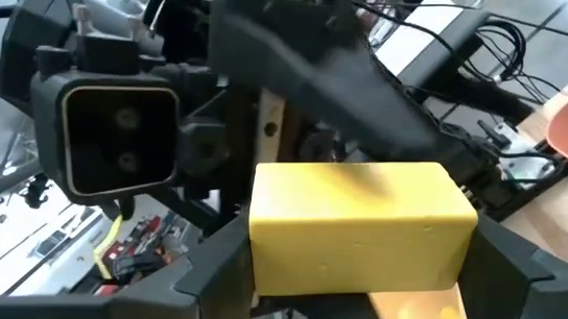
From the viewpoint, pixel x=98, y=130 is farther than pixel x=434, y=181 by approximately 0.033 m.
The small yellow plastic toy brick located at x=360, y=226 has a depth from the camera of 0.092 m.
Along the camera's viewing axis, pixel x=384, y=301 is 0.555 m out.
